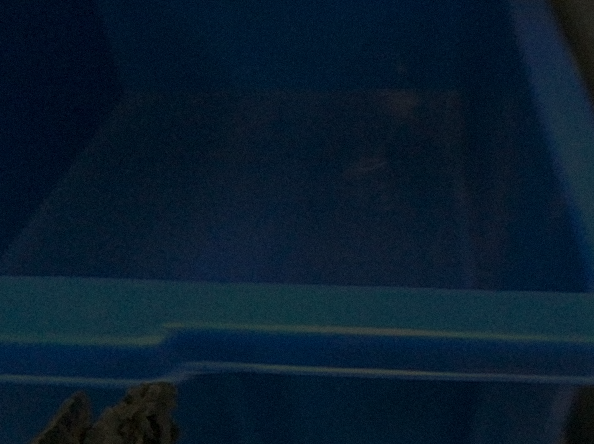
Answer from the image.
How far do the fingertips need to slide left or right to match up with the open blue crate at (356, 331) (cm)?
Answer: 1.5 cm to the left
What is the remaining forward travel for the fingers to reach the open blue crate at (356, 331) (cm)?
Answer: 4.4 cm
